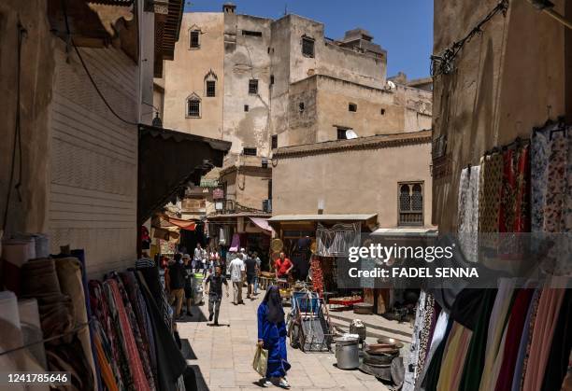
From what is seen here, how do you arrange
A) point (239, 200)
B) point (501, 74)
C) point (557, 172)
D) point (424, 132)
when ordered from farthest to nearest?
1. point (239, 200)
2. point (424, 132)
3. point (501, 74)
4. point (557, 172)

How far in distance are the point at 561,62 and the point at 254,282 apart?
15.4 m

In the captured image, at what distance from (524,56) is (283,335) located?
17.7 feet

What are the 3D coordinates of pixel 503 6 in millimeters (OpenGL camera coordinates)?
(1904, 1663, -4641)

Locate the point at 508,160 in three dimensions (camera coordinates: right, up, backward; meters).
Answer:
(1.71, 0.27, -4.07)

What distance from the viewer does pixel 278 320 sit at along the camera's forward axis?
25.8ft

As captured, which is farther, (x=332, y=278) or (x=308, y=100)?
(x=308, y=100)

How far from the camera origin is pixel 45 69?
2844 millimetres

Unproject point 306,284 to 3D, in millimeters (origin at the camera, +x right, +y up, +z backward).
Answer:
(476, -2102, -12539)

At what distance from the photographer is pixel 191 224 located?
18.8m

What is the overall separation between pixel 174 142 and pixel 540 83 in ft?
12.6

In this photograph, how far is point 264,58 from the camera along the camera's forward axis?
118 ft

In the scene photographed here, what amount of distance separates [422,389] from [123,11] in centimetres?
336

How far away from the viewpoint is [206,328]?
40.4 feet

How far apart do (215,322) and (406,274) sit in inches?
214

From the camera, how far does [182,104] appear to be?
36094 millimetres

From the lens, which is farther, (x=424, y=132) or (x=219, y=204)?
(x=219, y=204)

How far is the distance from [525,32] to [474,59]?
53.9 inches

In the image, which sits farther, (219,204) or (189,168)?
(219,204)

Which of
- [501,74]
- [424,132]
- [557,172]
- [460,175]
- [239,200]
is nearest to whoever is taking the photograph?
[557,172]

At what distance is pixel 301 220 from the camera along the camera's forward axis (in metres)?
19.4

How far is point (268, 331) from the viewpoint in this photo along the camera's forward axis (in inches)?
313

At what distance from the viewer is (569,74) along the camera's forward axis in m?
3.33
